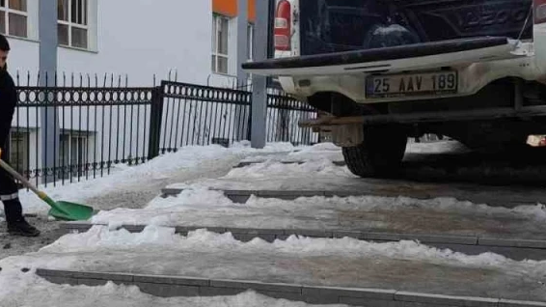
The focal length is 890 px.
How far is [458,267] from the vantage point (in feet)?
16.1

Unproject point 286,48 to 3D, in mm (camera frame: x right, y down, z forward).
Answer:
(88, -786, 6878)

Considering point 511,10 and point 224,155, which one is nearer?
point 511,10

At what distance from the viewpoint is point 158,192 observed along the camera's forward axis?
8533 mm

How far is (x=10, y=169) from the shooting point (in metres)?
6.86

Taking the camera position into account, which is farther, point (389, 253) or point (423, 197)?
point (423, 197)

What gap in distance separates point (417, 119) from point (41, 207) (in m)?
3.53

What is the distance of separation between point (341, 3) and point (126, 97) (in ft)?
14.4

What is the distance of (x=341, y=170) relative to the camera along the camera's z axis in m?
8.65

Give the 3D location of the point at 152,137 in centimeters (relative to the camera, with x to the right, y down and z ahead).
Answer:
(-147, -20, 1089)

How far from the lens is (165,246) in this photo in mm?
5588

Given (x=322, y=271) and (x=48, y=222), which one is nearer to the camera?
(x=322, y=271)

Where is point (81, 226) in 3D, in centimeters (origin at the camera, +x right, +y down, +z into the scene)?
(-138, 52, 633)

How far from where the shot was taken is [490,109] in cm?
646

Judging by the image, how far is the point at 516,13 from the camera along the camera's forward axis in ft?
24.2

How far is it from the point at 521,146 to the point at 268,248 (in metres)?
4.39

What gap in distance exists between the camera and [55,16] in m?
16.0

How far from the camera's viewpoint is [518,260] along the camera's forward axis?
507 cm

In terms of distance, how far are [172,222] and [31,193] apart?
3061mm

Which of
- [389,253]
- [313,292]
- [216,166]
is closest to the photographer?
[313,292]

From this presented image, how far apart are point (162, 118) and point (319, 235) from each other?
6504mm

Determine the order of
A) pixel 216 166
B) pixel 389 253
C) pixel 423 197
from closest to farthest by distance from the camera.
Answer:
1. pixel 389 253
2. pixel 423 197
3. pixel 216 166

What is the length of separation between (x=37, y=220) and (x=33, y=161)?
755 cm
